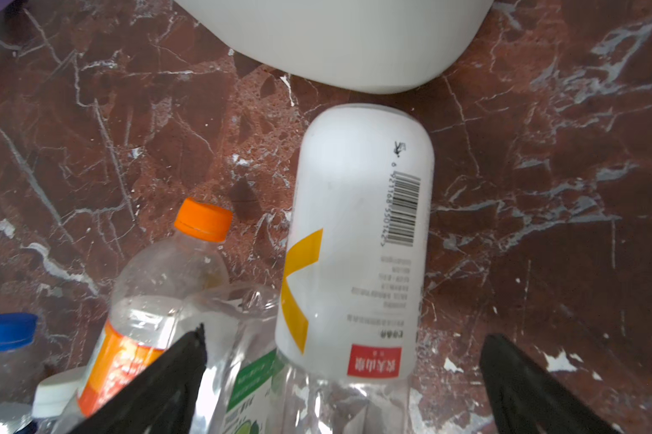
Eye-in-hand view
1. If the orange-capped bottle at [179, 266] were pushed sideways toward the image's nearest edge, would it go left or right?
left
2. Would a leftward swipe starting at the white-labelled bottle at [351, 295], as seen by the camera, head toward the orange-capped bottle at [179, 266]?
yes
